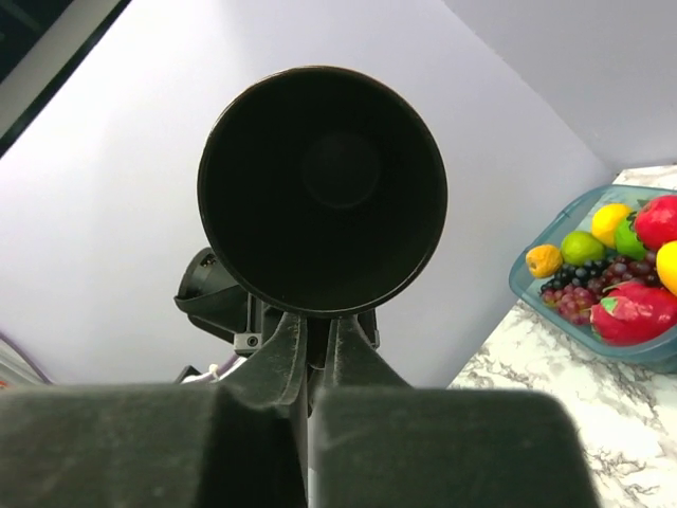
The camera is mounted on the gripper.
### depth of the surface at 49,238
A) 73.0 cm B) 35.8 cm C) 8.6 cm D) 17.6 cm
A)

### So how far away from us is the surface at 386,62 in this picture?
A) 155.2 cm B) 79.1 cm C) 217.5 cm D) 110.8 cm
B)

### Depth check: which is nearer the camera, the surface at 595,173 or the surface at 254,160?
A) the surface at 254,160 B) the surface at 595,173
A)

### Tell me the distance from the camera to the surface at 69,215.
A) 159.6 cm B) 73.1 cm C) 33.5 cm D) 348.6 cm
B)

### What's the distance between the surface at 386,62 and the surface at 254,160?
A) 40.0 cm B) 75.2 cm
B)

### Along the viewing direction, how far away is the surface at 488,77?
A) 121.9 cm B) 82.7 cm C) 56.1 cm
B)

### From the surface at 488,77, how far is the surface at 49,238?
A) 88.2 cm B) 53.5 cm C) 32.5 cm D) 19.7 cm
A)

